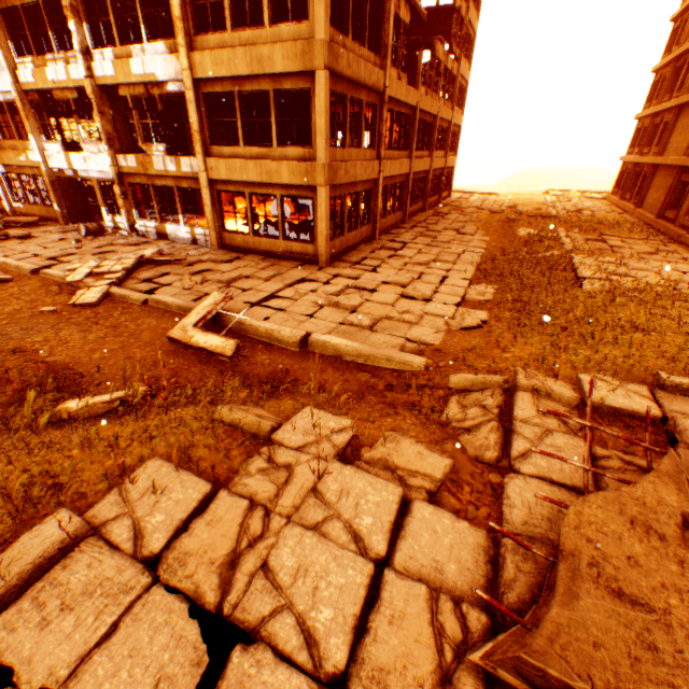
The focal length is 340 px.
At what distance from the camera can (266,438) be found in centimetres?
415

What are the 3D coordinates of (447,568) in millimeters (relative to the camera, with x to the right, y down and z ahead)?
(859, 1876, 2879)

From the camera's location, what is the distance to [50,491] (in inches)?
136

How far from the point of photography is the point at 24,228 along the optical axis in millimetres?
16812

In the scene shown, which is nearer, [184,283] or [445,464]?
[445,464]

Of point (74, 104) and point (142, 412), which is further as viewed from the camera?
point (74, 104)

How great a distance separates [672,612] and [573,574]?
1.79ft

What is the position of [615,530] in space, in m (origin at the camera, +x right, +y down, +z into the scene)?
(2.01, 1.38, 2.55)

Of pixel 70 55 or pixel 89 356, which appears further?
pixel 70 55

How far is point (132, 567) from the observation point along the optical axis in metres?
2.74

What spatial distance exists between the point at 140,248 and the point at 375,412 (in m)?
13.4

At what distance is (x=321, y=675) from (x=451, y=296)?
31.0ft

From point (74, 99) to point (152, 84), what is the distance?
473cm

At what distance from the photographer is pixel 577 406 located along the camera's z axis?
15.9ft

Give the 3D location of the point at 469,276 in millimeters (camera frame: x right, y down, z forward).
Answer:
(4318, -2353, 11859)

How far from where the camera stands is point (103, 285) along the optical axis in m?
9.97

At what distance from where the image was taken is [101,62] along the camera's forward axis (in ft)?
41.7

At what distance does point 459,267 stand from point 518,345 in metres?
6.43

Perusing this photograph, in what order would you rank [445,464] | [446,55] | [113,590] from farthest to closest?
[446,55] > [445,464] > [113,590]

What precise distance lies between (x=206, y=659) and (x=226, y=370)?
5.19m

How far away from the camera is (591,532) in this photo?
100 inches

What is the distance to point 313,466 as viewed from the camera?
11.2ft

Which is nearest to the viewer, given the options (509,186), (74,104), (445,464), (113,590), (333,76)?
(113,590)
